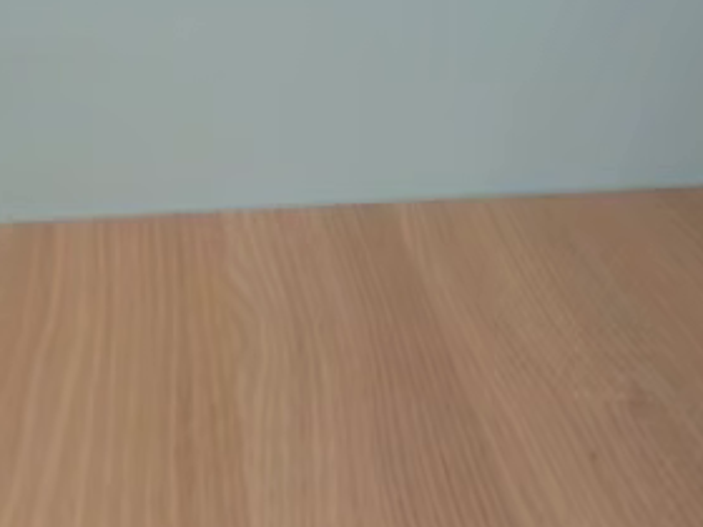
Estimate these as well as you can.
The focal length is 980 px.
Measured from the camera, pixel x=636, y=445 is 0.345 m away.
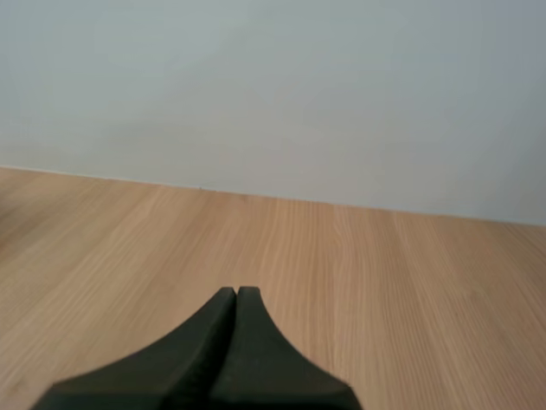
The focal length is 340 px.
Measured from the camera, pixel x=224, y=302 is 0.101 m away.
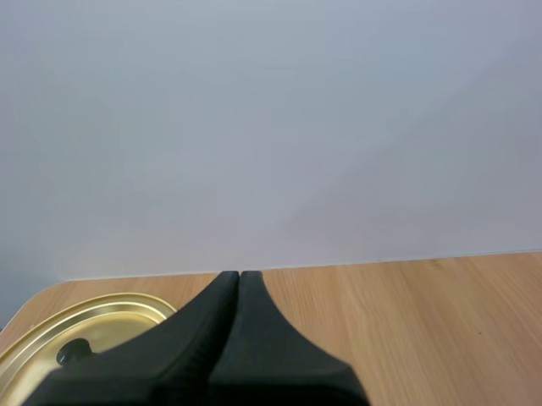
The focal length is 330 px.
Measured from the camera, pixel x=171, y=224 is 0.420 m away.
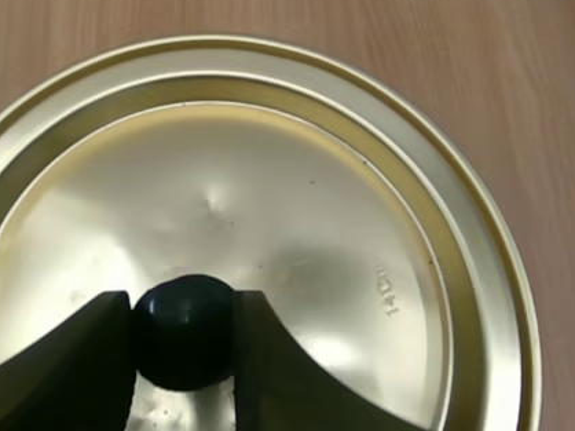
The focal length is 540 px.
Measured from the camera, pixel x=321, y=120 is 0.149 m away.
